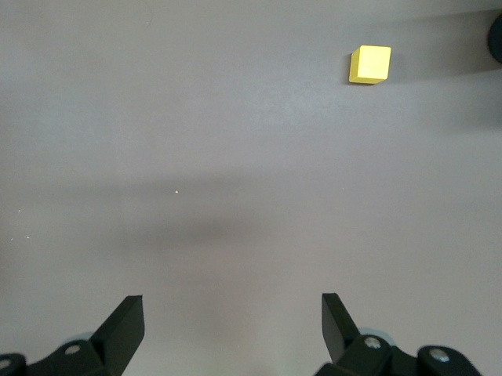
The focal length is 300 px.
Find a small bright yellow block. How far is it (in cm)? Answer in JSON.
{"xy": [370, 60], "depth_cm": 48.5}
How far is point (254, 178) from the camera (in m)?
0.563
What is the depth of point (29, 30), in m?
0.525
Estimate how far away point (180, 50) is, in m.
0.527
